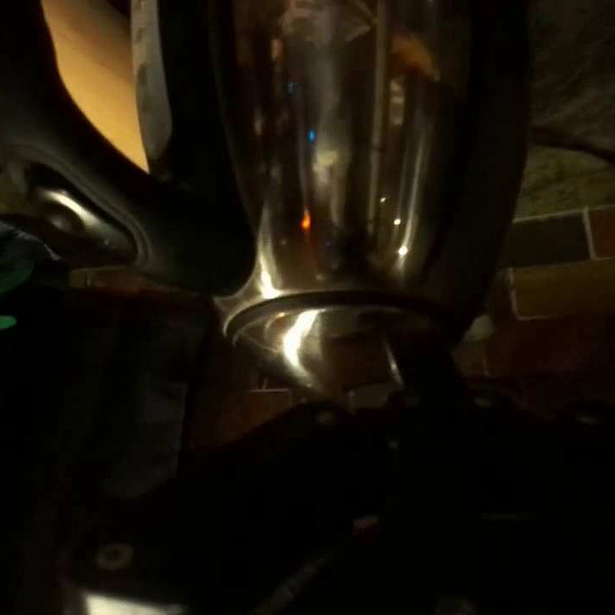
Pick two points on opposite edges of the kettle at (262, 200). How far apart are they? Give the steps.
Physical size ≈ 16.0 cm
Endpoints: (28, 200), (514, 200)
Size in pixels = 514 − 28 = 486 px
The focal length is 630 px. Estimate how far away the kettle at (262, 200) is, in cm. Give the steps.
Depth = focal length × physical size ÷ size in pixels = 630 × 16.0 ÷ 486 = 20.7 cm
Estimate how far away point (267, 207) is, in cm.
19.9
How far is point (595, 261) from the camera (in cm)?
54.6
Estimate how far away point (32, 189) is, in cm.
17.1
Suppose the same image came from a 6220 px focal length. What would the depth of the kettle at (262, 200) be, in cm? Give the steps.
Depth = focal length × physical size ÷ size in pixels = 6220 × 16.0 ÷ 486 = 204.8 cm
